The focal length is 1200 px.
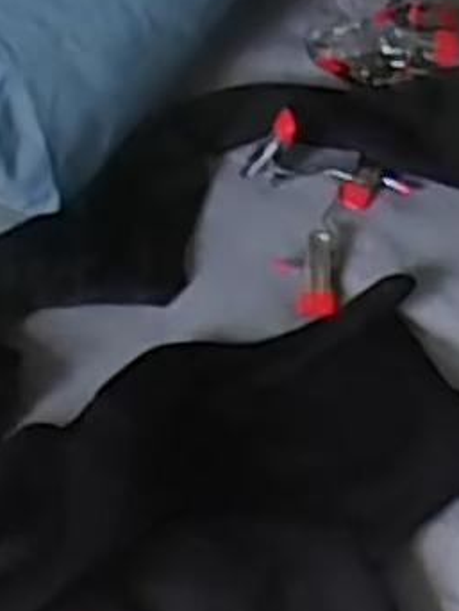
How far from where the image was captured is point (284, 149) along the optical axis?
2.624ft

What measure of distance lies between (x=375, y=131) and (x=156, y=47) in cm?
16.4

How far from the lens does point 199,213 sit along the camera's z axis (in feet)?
2.68

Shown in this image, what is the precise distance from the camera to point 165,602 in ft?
2.02

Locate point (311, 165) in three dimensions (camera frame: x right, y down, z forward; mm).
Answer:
(55, -94, 803)

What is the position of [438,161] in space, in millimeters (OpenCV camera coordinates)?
(145, -100, 830)

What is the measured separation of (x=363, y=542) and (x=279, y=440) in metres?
0.08

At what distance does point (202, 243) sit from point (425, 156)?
17.1cm

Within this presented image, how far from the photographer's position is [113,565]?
2.029 feet

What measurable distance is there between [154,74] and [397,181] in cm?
17.9

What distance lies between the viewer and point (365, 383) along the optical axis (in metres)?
0.71

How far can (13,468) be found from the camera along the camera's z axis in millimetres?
625

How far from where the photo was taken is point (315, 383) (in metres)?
0.70

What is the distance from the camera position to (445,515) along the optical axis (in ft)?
2.18

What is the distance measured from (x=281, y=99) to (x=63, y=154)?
0.17 meters

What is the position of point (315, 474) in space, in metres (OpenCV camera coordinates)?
(0.047, 0.092, 0.669)

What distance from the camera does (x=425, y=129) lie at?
0.85 metres
